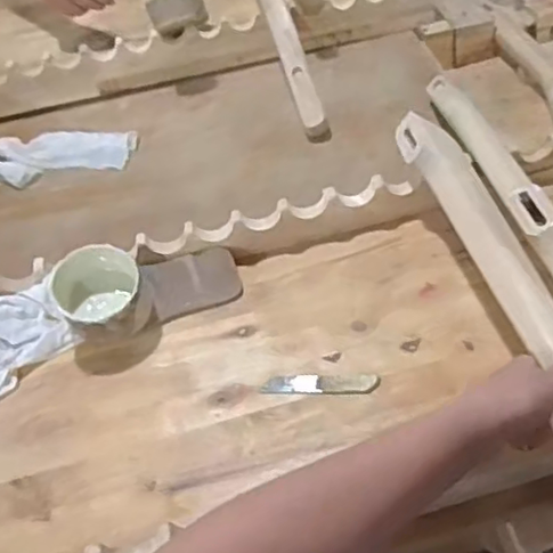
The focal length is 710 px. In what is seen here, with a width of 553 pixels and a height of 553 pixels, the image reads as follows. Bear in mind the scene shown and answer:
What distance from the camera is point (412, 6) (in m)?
1.090

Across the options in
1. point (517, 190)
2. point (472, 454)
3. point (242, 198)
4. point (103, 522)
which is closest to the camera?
point (472, 454)

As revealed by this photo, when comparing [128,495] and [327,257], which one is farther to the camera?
[327,257]

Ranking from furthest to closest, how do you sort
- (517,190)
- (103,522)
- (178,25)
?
(178,25) → (517,190) → (103,522)

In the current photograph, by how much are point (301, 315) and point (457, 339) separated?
153 millimetres

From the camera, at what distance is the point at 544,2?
1.284 metres

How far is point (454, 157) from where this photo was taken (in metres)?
0.696

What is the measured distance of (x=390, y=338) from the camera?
649 mm

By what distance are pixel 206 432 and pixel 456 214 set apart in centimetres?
30.0

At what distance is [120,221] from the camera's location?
34.46 inches

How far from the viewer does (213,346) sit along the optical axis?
2.237 ft

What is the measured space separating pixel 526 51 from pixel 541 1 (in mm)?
138

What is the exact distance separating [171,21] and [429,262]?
0.589m

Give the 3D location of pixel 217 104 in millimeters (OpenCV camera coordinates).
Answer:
(-79, -240, 1047)

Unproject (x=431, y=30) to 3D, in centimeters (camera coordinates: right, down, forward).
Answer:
(27.7, -43.3, 126.5)

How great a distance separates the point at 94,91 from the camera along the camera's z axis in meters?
1.112

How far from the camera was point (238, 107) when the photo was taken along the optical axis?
40.43 inches

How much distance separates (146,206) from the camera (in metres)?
0.897

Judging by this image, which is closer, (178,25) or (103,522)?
(103,522)

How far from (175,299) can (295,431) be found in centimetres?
20.3

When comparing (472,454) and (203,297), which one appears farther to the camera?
(203,297)

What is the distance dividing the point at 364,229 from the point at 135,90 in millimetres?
511

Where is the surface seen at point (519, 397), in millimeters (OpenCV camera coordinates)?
(155, 77, 434)
